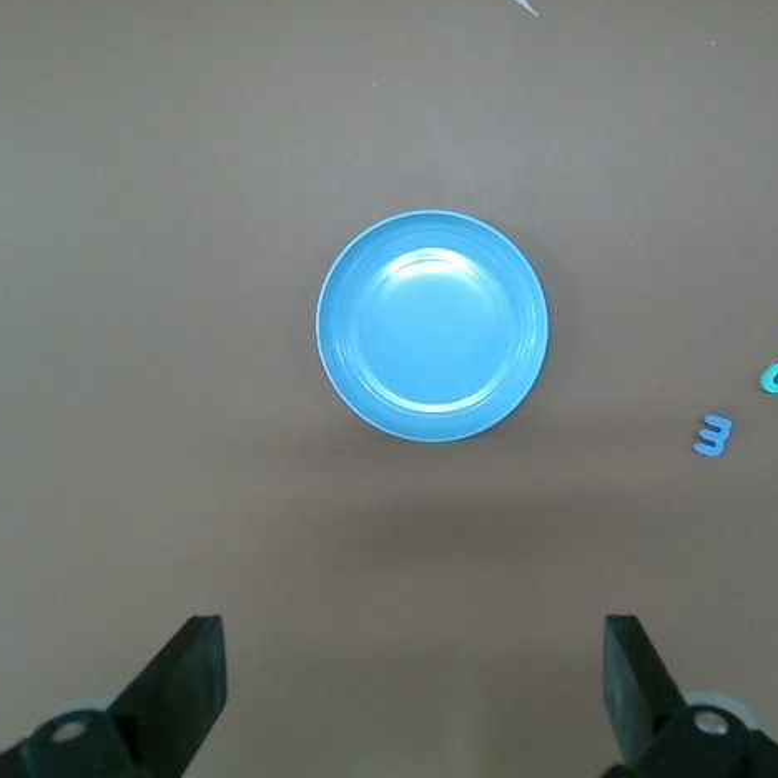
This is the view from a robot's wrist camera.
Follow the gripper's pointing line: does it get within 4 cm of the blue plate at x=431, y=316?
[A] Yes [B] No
[B]

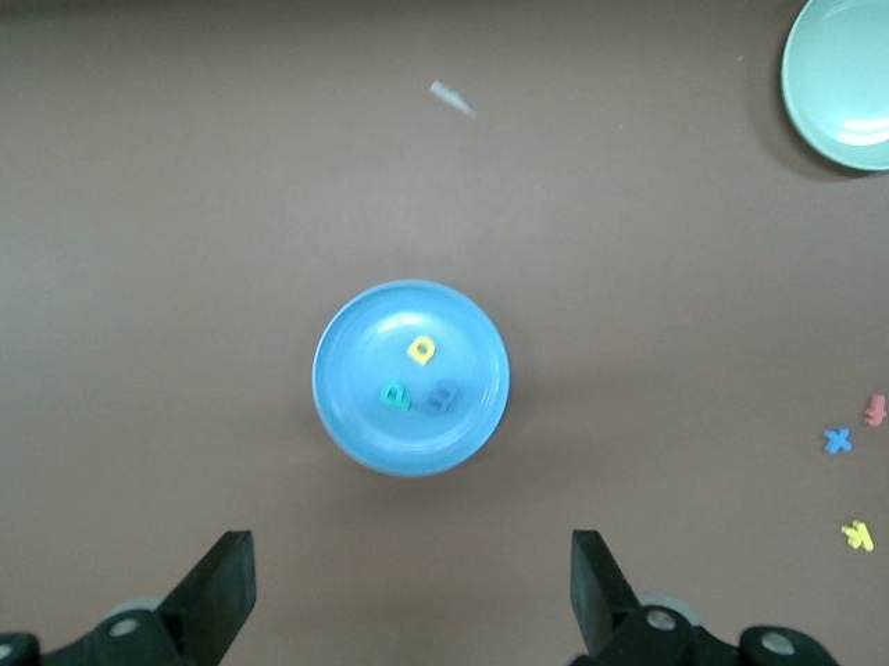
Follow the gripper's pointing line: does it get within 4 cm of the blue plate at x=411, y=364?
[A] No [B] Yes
[B]

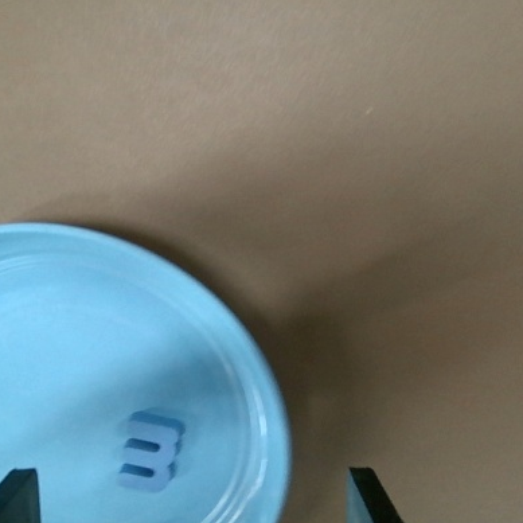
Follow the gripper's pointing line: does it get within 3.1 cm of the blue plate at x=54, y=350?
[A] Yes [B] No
[B]

